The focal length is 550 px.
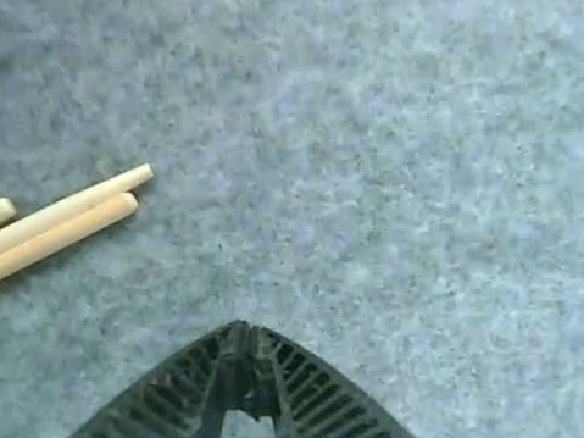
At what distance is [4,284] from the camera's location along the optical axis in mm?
139

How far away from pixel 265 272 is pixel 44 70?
8.2cm

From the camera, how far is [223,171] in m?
0.145

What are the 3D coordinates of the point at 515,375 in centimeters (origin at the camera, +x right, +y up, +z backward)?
(5.5, -3.8, -13.5)

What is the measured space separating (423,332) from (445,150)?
0.048m

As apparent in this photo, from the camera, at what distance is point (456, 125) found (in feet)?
0.485

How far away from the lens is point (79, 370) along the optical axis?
13.5 centimetres

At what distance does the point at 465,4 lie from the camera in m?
0.154

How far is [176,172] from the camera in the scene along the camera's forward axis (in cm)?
14.5

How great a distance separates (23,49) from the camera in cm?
15.2

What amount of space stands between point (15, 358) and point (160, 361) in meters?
0.036

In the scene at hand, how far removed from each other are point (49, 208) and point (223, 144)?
0.153 ft

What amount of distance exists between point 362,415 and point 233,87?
0.310ft

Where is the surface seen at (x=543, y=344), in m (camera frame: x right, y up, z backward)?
(0.062, -0.031, -0.137)

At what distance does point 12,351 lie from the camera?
136mm

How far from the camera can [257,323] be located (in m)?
0.138

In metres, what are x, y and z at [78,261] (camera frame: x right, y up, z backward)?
(-0.055, -0.011, -0.140)
